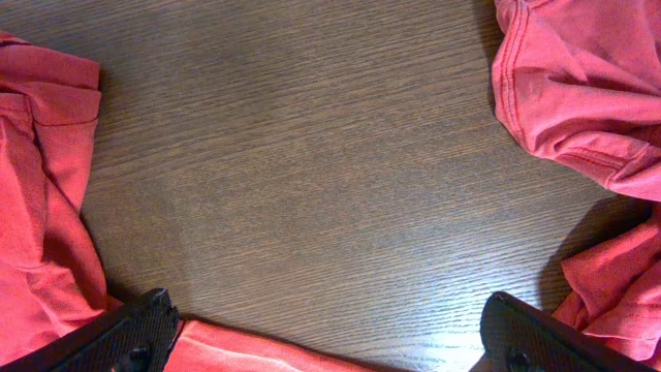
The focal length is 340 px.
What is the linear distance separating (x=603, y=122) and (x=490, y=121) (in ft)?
0.199

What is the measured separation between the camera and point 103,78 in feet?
0.727

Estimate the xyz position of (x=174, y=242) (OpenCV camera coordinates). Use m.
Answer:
(-0.104, 0.039, 0.226)

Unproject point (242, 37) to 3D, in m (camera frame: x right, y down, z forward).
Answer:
(-0.056, -0.096, 0.218)

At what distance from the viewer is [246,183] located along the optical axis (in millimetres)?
222

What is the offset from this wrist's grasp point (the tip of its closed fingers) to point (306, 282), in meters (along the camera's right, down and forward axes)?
(-0.014, 0.031, 0.130)

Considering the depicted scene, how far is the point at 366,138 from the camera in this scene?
219 mm

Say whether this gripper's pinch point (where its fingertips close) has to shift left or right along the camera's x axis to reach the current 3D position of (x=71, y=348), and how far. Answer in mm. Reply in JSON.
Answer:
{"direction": "left", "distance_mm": 46}

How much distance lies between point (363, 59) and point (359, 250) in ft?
0.410

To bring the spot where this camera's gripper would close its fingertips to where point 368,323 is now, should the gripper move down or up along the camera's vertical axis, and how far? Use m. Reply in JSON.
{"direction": "down", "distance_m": 0.059}

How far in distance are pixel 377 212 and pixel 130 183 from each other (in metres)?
0.167

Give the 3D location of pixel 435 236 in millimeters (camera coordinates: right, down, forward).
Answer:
(71, 34, 221)

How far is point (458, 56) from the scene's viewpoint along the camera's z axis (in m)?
0.215

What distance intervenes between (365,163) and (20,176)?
206 mm

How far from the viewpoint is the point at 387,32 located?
0.216m

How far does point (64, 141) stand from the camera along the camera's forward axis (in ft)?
0.687

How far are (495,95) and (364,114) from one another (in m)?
0.083

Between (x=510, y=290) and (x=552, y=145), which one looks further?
(x=510, y=290)

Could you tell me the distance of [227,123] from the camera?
22.1cm

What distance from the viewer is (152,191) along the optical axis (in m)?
0.224

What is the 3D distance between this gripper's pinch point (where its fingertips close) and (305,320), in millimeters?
144

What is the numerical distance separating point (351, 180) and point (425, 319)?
0.106m

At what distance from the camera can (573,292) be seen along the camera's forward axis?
217 millimetres

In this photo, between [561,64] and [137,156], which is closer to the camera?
[561,64]
